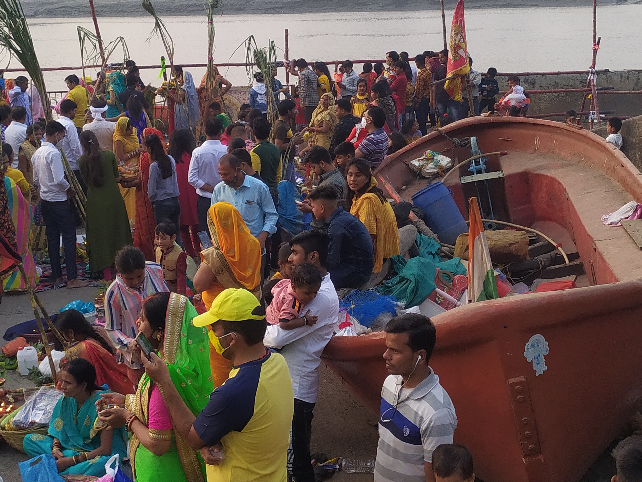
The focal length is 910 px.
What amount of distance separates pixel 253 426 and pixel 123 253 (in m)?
2.10

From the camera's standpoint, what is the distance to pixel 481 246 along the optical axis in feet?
18.9

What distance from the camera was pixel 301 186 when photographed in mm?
8147

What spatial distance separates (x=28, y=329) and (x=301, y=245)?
3.56m

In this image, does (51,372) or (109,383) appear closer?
(109,383)

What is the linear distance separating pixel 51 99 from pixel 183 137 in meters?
10.8

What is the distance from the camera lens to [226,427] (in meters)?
3.25

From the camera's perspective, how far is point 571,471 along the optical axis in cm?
452

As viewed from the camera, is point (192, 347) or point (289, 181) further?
point (289, 181)

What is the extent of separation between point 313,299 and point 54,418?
6.31 feet

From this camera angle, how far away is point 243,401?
3.26 m

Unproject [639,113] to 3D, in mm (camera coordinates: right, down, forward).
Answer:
(6123, -2461, 17315)

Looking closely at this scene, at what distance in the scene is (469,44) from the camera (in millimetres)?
34243

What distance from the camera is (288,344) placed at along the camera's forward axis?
4430mm

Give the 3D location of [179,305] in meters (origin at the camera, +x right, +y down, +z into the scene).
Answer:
(-0.57, 0.26, 3.65)

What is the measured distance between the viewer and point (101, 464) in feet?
16.7

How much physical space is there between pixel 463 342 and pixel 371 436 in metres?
1.78

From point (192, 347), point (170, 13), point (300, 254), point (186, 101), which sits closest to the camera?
point (192, 347)

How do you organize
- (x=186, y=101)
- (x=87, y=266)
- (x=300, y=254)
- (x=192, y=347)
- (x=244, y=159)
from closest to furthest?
1. (x=192, y=347)
2. (x=300, y=254)
3. (x=244, y=159)
4. (x=87, y=266)
5. (x=186, y=101)

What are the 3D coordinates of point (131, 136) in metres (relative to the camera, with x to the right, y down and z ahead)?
(-2.00, -1.11, 9.58)

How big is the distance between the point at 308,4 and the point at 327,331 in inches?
2032

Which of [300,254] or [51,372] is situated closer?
[300,254]

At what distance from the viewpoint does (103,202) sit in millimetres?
8769
